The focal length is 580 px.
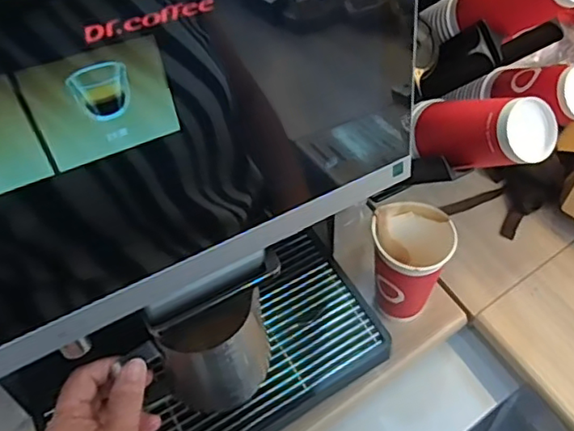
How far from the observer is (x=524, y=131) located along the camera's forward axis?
0.504m

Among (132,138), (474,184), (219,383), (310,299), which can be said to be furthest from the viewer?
(474,184)

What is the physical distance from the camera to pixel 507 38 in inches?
24.50

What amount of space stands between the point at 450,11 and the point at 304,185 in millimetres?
318

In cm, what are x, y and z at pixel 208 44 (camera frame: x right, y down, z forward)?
(-8.7, -19.9, 67.8)

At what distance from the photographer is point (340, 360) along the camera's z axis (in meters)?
0.592

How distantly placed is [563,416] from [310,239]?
33.3 centimetres

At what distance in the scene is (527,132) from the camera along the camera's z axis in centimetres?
50.7

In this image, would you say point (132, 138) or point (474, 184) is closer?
point (132, 138)

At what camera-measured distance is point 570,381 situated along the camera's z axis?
61.6 centimetres

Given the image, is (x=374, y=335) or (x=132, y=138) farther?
(x=374, y=335)

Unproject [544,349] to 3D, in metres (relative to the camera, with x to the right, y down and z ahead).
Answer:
(0.296, 0.154, 0.642)

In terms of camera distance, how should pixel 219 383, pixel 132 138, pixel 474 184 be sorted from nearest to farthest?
pixel 132 138 < pixel 219 383 < pixel 474 184

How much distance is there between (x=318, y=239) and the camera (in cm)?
66.3

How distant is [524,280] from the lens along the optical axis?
689mm

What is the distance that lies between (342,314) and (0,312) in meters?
0.310

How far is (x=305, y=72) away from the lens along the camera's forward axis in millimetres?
1545

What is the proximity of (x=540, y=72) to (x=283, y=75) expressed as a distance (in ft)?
3.417

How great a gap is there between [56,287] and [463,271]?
440 millimetres

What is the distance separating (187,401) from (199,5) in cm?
39.6

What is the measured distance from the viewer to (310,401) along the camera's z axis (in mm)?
584

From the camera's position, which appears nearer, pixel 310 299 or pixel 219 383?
pixel 219 383

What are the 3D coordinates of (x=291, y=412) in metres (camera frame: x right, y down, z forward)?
(0.010, 0.183, 0.583)
